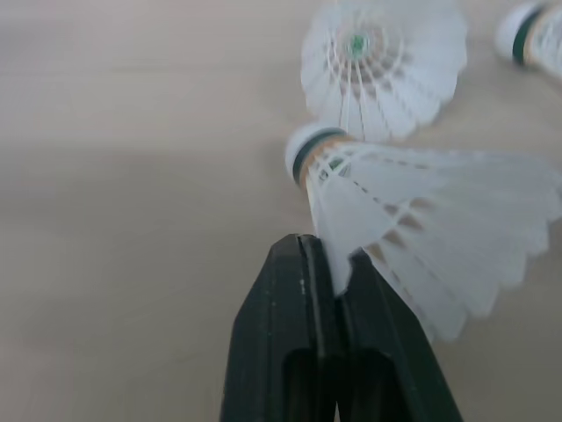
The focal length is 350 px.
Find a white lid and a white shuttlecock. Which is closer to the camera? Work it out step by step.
White lid: at (307, 132), depth ≈ 13.4 cm
White shuttlecock: at (383, 61), depth ≈ 16.6 cm
Depths: 13.4 < 16.6
Answer: white lid
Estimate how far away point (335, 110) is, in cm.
17.4
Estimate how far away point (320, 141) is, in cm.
12.5
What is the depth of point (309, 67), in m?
0.185
